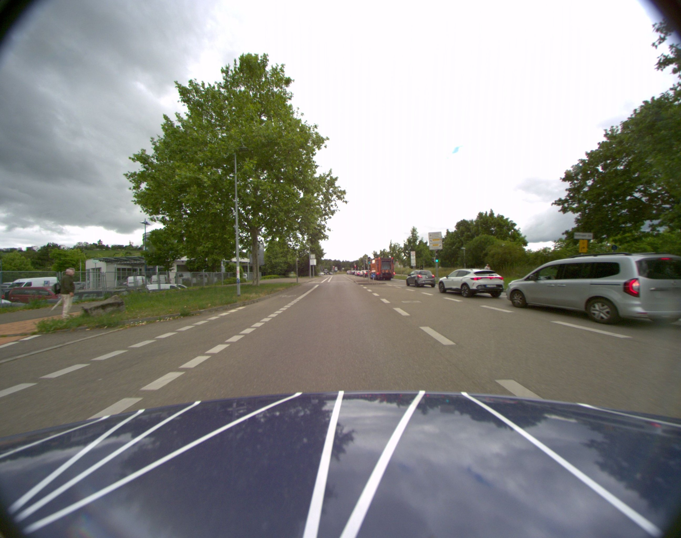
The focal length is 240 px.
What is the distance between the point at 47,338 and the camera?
638cm

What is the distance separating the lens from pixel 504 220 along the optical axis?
3406cm

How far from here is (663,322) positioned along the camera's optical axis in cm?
541

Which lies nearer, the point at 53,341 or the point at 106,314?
the point at 53,341

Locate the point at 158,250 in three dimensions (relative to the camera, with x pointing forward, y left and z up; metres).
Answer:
(31.93, 24.50, 2.82)

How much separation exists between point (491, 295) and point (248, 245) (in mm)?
20391

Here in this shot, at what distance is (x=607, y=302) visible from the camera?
19.6 feet

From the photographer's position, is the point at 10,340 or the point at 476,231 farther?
the point at 476,231

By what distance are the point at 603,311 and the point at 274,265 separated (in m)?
59.4

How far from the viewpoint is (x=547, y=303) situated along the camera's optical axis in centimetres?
764

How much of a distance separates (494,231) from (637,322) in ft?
108

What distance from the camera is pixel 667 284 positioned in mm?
5408

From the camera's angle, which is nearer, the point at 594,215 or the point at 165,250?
the point at 594,215

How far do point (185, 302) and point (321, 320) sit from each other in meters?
7.14

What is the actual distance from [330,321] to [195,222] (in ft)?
35.9

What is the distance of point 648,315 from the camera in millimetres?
5467

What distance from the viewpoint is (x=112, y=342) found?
20.1ft

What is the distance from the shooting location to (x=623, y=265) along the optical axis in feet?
19.2

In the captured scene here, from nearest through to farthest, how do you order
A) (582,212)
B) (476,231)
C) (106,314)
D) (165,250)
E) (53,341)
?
(53,341), (106,314), (582,212), (165,250), (476,231)

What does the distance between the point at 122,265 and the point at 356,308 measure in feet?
202

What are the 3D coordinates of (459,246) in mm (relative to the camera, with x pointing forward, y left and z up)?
(38844, -19142, 4039)

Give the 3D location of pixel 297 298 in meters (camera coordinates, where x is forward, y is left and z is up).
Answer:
(14.21, 2.64, -1.60)

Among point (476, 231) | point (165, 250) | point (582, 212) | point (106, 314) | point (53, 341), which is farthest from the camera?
point (476, 231)
